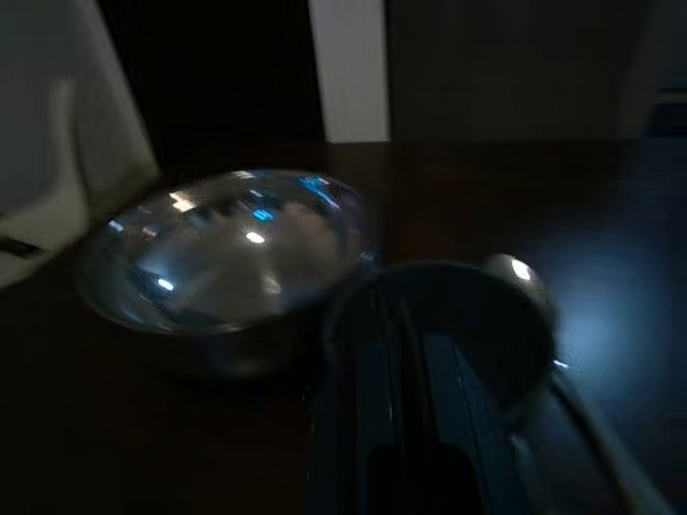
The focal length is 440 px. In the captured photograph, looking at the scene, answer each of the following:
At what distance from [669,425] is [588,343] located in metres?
0.059

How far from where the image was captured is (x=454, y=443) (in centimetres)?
6.8

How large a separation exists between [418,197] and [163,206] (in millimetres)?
245

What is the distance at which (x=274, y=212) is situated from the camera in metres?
0.316

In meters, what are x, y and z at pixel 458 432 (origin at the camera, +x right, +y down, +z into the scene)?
(0.019, 0.029, 0.070)

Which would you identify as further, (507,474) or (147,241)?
(147,241)

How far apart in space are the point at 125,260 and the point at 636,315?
12.65 inches

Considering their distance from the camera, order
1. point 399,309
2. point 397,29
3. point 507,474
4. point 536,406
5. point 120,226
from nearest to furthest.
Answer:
point 507,474 → point 399,309 → point 536,406 → point 120,226 → point 397,29

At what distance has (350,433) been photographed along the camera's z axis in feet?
0.230

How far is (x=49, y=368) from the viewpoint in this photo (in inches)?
11.56

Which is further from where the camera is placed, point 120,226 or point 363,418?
point 120,226

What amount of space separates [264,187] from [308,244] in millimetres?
60

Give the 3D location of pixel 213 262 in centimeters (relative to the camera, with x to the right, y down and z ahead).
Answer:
(-9.4, 0.7, 31.4)

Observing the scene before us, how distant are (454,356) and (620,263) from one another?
29.9cm

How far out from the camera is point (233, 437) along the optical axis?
231mm

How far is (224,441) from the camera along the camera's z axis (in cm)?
23.0

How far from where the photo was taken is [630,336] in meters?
0.262

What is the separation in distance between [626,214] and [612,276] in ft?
0.327

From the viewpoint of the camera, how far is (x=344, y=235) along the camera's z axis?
287 mm

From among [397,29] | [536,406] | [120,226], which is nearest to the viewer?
[536,406]

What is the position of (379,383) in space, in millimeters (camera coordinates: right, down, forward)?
(6, 24, 78)

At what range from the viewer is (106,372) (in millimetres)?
286

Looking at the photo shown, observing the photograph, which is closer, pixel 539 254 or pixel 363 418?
pixel 363 418
